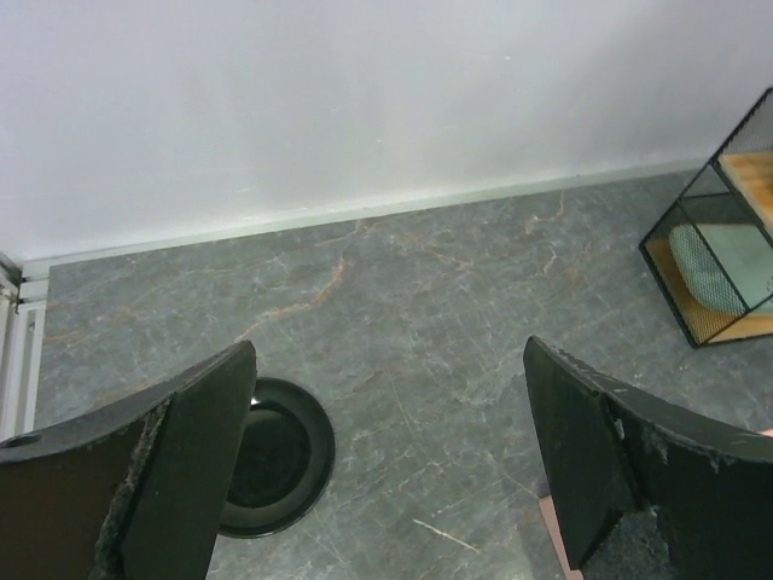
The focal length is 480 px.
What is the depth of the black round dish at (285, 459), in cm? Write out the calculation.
True span ≈ 13.7 cm
Edge pixels: (266, 534), (303, 389)
Span in pixels = √((303 - 266)² + (534 - 389)²) = 150 px
Depth = focal length × true span / span in pixels = 480 × 13.7 / 150 = 43.8 cm
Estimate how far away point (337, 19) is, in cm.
42.9
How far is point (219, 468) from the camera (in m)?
0.118
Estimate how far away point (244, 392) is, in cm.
13.7
